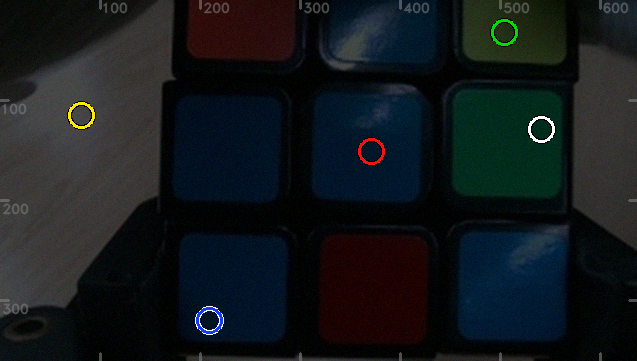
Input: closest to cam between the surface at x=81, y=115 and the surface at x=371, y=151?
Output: the surface at x=371, y=151
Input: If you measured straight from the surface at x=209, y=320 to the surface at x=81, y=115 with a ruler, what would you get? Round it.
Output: 38 centimeters
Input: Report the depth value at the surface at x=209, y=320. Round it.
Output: 8 centimeters
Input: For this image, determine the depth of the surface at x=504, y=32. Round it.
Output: 8 centimeters
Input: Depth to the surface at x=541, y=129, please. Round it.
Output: 8 centimeters
